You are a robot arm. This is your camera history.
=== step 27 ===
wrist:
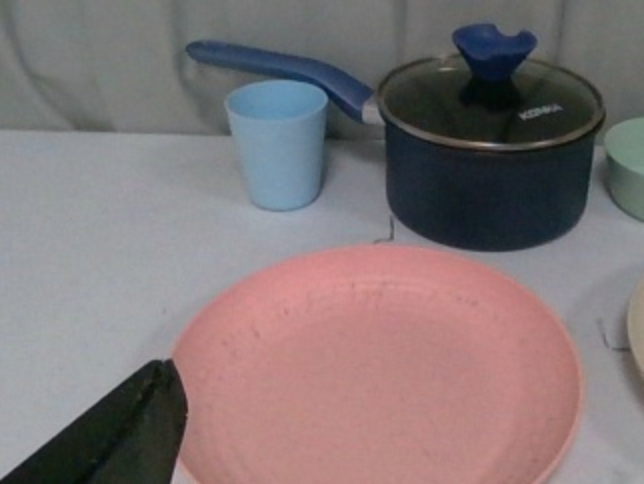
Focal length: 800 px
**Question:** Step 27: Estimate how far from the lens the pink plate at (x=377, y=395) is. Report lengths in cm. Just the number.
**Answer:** 46.3

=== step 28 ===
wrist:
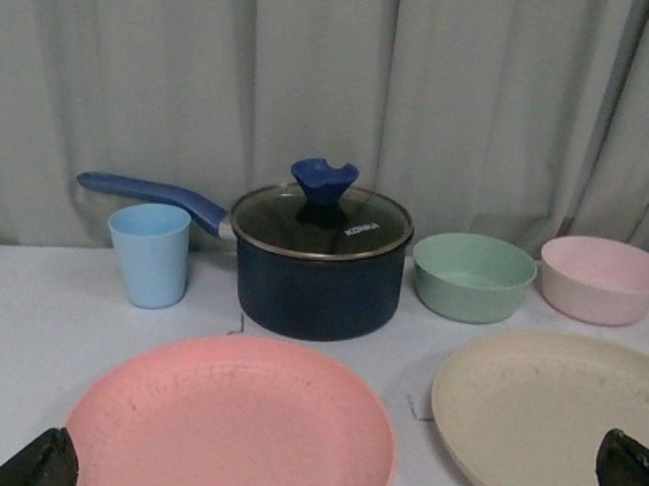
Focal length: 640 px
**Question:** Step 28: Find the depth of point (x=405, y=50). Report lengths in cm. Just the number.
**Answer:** 60.2

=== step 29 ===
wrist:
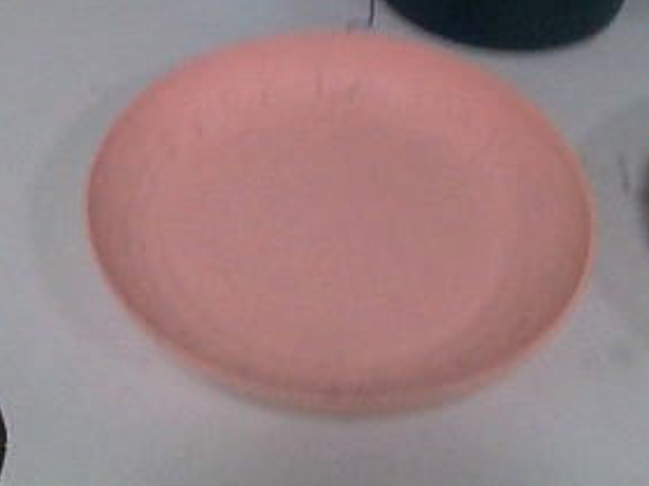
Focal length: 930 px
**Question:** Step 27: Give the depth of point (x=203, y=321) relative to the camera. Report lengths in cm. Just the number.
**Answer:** 48.7

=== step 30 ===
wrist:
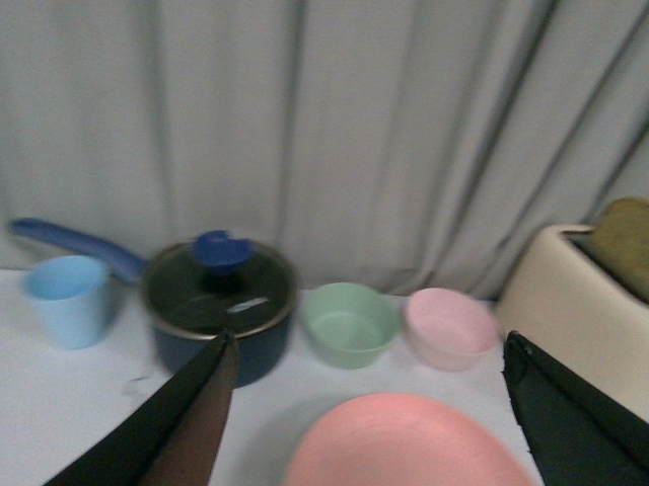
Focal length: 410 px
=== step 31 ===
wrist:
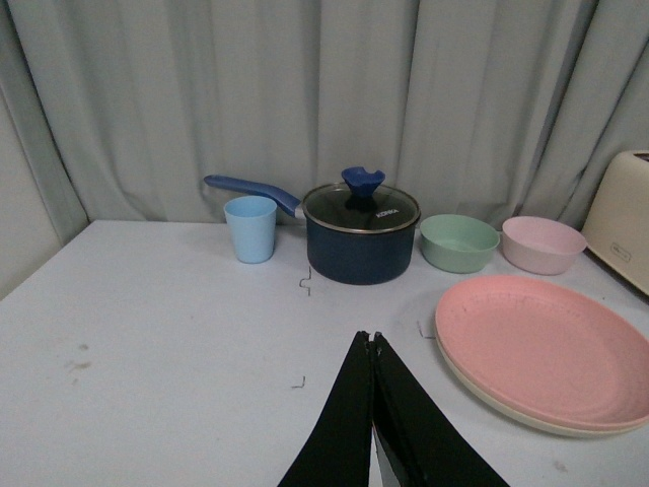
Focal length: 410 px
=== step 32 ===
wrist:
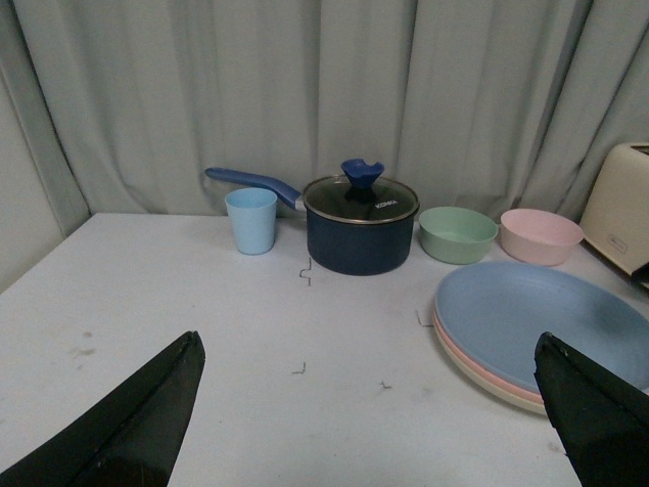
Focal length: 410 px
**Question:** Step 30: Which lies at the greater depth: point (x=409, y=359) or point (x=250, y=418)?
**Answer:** point (x=409, y=359)

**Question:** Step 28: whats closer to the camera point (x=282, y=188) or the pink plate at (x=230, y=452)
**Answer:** pink plate at (x=230, y=452)

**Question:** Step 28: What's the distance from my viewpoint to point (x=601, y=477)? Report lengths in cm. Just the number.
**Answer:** 10.1

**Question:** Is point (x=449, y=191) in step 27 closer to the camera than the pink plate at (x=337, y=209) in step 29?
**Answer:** no

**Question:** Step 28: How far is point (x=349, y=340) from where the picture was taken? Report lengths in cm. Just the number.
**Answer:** 58.6

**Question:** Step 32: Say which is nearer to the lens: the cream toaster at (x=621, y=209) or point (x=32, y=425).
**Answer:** point (x=32, y=425)

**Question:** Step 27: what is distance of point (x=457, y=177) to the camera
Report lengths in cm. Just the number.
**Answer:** 54.1

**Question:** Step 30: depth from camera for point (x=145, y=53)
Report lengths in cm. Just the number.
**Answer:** 36.7

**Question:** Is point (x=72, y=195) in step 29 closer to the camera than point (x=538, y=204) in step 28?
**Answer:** yes

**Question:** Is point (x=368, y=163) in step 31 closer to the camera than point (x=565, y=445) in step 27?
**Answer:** no

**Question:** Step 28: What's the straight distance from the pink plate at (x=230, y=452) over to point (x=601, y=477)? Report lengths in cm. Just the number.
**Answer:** 37.9

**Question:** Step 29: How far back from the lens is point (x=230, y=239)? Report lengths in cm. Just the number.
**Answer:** 42.8

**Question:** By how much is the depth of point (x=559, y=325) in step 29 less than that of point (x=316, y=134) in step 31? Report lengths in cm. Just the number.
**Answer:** 23.8

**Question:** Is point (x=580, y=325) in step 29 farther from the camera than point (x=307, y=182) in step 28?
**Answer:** no

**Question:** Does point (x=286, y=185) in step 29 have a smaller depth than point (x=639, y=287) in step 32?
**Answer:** yes

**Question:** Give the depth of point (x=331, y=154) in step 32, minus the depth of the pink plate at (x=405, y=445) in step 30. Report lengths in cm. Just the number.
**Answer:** 24.5

